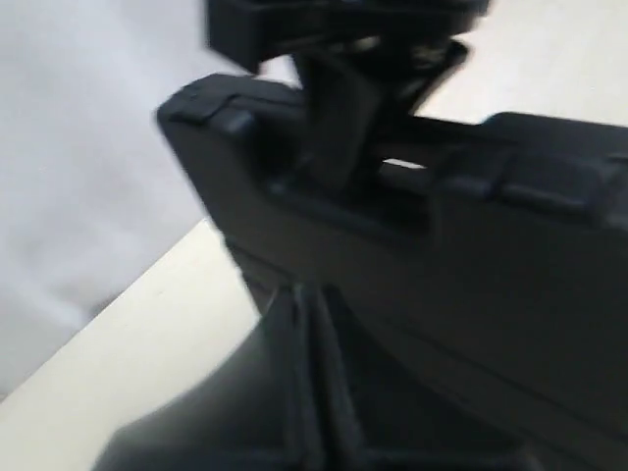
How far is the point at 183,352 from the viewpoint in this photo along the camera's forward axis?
0.42m

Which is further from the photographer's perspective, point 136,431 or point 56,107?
point 56,107

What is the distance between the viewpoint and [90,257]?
0.49m

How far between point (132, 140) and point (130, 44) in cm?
9.3

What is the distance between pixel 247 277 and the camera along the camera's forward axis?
350mm

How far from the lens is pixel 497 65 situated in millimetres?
652

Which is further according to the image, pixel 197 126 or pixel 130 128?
pixel 130 128

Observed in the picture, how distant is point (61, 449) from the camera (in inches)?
15.26

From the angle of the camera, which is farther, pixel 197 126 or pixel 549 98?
pixel 549 98

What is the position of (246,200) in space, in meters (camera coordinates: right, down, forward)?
(-0.037, -0.007, 0.269)

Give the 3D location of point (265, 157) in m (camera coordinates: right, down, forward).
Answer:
(-0.024, -0.029, 0.246)

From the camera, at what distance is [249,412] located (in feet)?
0.20

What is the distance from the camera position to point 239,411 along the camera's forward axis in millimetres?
63

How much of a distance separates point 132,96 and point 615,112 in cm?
49.6

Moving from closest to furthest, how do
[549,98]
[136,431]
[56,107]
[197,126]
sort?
[136,431], [197,126], [56,107], [549,98]

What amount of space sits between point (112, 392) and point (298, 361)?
39.5 centimetres

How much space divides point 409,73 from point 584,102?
441mm

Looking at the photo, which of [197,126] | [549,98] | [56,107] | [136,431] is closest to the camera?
[136,431]

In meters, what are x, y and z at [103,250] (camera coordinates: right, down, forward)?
(-0.215, 0.038, 0.501)

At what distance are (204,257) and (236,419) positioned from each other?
466 mm

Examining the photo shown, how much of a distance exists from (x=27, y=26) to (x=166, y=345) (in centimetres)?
29.6

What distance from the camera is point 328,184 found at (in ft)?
0.77

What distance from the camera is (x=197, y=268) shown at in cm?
50.3
